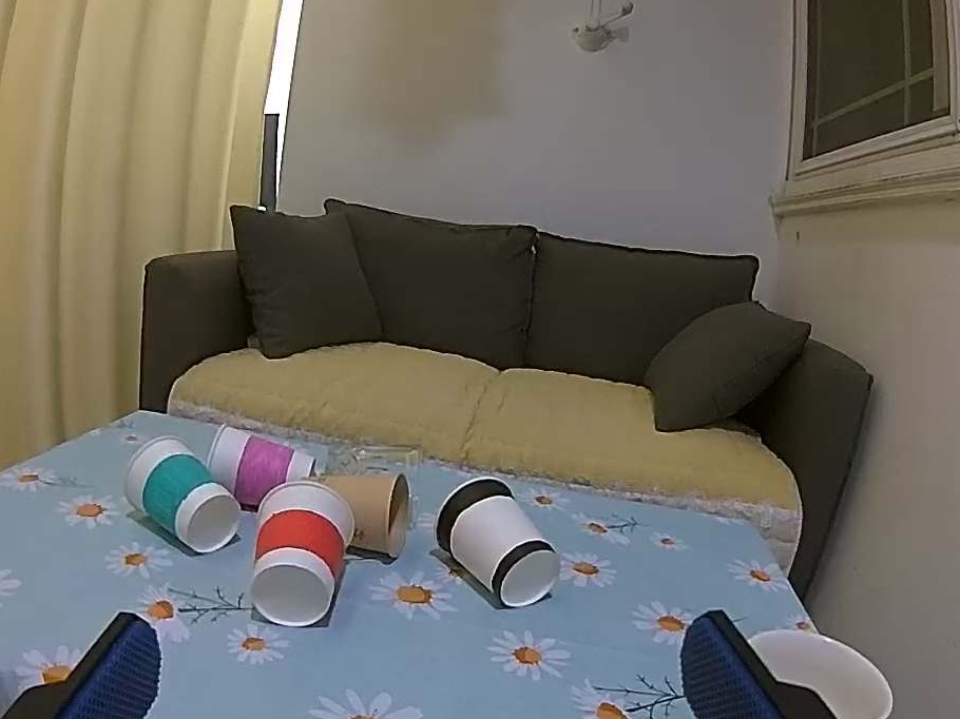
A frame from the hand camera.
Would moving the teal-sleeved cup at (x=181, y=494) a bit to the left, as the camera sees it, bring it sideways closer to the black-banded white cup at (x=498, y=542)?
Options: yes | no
no
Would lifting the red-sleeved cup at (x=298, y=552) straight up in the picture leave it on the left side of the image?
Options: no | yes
yes
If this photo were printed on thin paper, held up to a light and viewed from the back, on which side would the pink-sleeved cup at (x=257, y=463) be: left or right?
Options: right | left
right
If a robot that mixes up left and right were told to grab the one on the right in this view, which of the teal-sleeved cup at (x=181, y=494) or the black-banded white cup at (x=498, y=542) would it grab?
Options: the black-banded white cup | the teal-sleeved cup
the teal-sleeved cup
